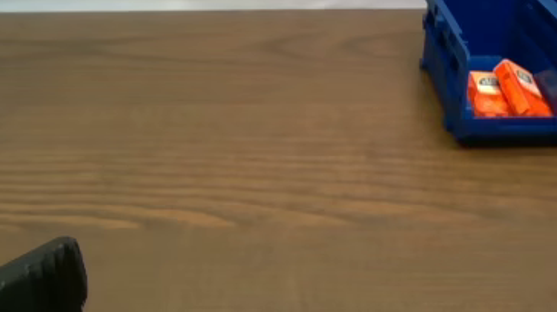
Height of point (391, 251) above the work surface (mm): 0
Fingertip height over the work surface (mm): 164
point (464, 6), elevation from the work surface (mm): 57
